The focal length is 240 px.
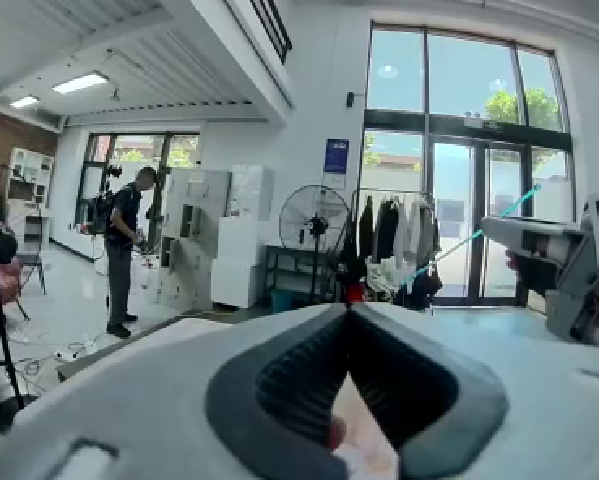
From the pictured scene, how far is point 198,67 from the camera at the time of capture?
89.31 inches

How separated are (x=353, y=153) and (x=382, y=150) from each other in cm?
49.0

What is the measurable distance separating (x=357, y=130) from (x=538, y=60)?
3.69 meters

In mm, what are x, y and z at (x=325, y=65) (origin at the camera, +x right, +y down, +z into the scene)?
(290, -2474, 2896)

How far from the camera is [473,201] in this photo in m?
2.80

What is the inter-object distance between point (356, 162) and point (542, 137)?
303.3 centimetres

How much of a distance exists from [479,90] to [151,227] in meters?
5.80

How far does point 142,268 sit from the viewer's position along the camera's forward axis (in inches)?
130.51

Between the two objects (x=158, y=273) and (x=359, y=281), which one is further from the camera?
(x=158, y=273)

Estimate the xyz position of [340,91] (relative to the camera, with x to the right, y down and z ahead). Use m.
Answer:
(0.501, -2.017, 2.880)

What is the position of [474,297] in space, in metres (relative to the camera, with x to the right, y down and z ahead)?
(2.380, 0.919, 2.899)

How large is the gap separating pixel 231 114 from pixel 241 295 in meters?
2.46

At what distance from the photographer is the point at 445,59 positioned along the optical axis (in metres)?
2.63

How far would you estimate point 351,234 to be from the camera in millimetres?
2881

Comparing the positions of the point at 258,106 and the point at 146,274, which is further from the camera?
the point at 146,274

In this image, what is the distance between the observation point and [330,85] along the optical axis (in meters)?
2.90

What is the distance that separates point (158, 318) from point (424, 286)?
10.192 ft

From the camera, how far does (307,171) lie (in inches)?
120.20

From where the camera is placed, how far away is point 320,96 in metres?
2.94

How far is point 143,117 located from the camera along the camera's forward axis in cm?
368.0

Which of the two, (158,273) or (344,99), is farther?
(158,273)
